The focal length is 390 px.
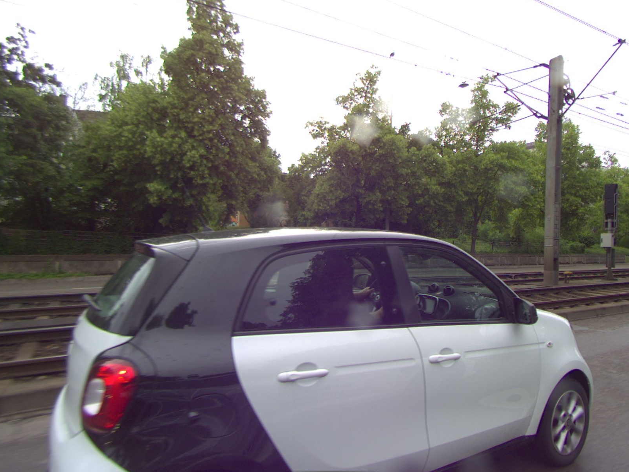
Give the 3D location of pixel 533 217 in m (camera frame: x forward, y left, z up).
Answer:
(36.25, -21.02, 1.70)

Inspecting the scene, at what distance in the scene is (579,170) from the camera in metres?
31.3

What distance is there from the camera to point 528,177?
26.9 meters

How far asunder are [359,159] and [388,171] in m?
2.11

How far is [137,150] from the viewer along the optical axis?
18.0 m

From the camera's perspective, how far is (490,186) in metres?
25.4

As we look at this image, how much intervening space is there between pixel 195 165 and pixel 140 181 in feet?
12.5

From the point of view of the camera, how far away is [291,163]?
2559 centimetres

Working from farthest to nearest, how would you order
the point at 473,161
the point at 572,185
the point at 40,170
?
the point at 572,185, the point at 473,161, the point at 40,170

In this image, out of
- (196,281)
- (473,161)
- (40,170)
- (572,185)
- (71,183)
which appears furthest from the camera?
(572,185)

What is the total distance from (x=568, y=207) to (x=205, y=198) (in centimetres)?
2873

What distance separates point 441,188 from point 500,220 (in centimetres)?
665

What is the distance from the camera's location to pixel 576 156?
31093 mm

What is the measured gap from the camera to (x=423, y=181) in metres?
26.3

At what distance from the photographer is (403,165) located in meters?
23.1

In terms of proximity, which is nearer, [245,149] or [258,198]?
[245,149]

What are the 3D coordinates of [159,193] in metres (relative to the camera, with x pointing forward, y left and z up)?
(17.19, 6.73, 1.77)

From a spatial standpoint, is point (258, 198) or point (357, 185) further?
point (258, 198)

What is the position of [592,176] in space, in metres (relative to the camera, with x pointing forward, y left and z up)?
(31.09, -23.10, 4.79)

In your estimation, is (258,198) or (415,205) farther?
(415,205)

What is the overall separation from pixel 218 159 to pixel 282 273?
15.6 metres

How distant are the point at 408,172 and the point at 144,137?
571 inches

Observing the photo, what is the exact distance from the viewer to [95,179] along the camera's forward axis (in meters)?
19.3
